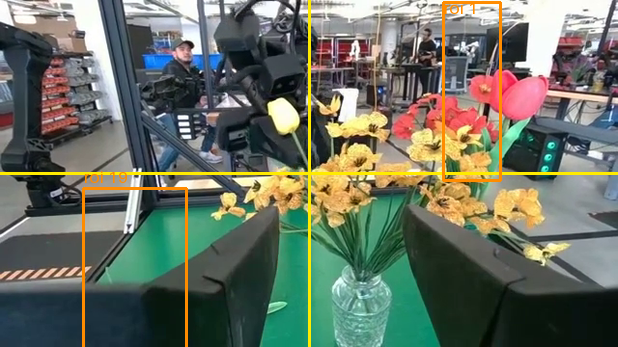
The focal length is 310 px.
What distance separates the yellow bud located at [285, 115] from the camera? Looks like 0.40 m.
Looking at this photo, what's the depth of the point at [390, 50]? Roughly 4.82 m from the viewpoint.
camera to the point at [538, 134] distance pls Somewhere near 3.15 m.
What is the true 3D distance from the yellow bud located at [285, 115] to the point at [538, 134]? About 3.65 m apart.
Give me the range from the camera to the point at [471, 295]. Maybe 0.07 m.
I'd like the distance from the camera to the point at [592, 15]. About 3.86 m from the camera.
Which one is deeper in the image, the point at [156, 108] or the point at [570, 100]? the point at [570, 100]
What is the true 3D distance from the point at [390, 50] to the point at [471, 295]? 5.26 m or so.
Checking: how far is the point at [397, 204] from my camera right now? The point at [397, 204] sits about 0.75 m away.
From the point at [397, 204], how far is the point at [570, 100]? roughly 3.93 m
